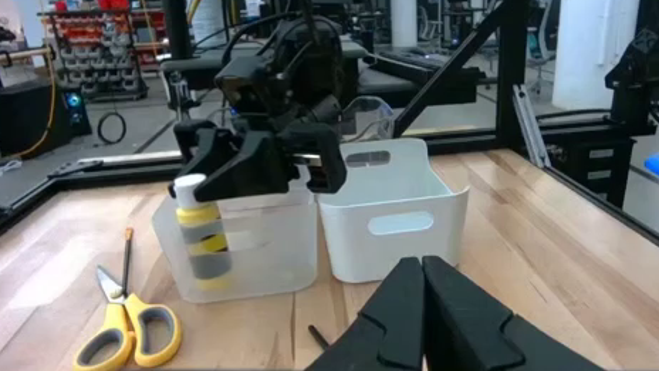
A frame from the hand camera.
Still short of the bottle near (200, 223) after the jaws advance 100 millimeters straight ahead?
Yep.
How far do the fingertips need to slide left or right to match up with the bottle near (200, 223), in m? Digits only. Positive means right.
-0.160
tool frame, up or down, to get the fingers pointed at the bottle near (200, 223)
down
